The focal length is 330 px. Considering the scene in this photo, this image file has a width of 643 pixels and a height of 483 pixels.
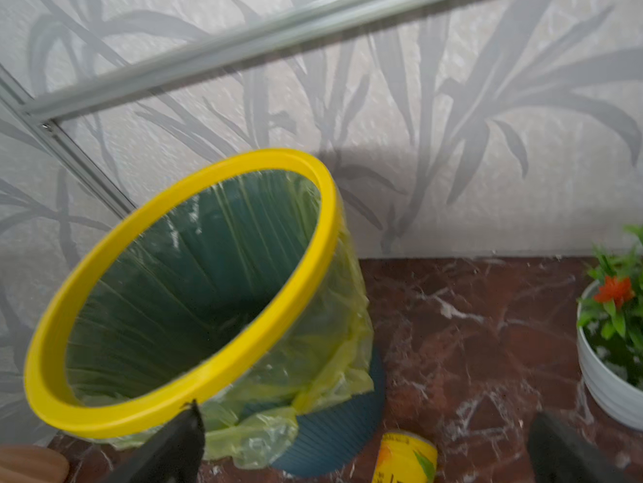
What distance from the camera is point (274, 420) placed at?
9.48 inches

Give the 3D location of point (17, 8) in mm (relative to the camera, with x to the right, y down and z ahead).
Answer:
(-446, -327, 547)

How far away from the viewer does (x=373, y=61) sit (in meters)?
0.406

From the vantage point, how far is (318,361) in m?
0.259

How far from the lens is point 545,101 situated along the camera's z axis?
1.183 ft

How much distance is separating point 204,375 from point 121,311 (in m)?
0.211

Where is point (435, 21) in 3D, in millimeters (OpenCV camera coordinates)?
(129, -229, 350)

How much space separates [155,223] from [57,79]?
423 mm

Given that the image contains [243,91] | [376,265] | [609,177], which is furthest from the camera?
[376,265]

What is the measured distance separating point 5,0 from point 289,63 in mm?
444

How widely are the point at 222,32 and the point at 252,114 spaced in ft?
0.360

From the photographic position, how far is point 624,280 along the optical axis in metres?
0.256

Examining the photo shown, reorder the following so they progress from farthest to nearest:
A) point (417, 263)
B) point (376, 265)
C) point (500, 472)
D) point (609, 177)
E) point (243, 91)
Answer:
point (376, 265) → point (417, 263) → point (243, 91) → point (609, 177) → point (500, 472)

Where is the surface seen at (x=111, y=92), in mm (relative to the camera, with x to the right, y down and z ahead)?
(-318, -215, 549)

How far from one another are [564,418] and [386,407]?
8.23 inches

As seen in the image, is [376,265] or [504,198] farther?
[376,265]

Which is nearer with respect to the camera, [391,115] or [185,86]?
[391,115]

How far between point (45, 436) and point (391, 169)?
2.700 feet

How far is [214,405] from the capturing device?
0.727ft

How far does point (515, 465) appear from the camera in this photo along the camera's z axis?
33.5 centimetres

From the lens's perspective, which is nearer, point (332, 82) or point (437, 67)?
point (437, 67)

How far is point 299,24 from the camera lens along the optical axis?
1.249 ft

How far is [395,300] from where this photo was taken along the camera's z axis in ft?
1.760
